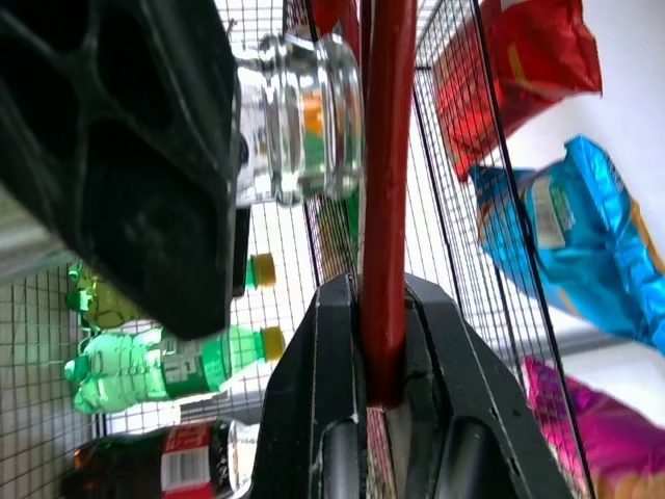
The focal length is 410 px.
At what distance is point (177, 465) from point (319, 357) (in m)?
0.266

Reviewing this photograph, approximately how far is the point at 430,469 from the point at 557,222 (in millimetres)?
238

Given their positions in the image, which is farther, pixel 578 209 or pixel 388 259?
pixel 578 209

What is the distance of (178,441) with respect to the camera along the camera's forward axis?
0.284m

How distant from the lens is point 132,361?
30.1 cm

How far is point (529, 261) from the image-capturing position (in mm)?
274

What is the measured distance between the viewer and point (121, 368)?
0.983 feet

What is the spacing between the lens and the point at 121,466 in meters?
0.277

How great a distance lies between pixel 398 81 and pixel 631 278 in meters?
0.238

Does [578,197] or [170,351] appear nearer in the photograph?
[578,197]

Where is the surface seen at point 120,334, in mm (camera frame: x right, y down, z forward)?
(-159, 66, 314)

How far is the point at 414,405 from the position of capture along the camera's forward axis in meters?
0.060

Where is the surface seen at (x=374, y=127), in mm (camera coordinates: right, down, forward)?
(7, -19, 63)

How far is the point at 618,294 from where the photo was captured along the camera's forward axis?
0.779 ft

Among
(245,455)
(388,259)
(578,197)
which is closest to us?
(388,259)

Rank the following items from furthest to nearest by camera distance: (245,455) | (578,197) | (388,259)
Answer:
(245,455) > (578,197) > (388,259)

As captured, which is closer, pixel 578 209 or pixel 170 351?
pixel 578 209

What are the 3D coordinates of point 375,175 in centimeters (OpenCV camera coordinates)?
(0.8, -1.1, 6.3)

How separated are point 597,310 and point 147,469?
312 mm

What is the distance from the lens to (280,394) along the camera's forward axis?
0.062m

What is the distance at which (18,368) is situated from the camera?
24.3 cm

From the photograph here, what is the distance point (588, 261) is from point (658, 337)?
5.5 cm

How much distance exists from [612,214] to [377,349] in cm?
22.6
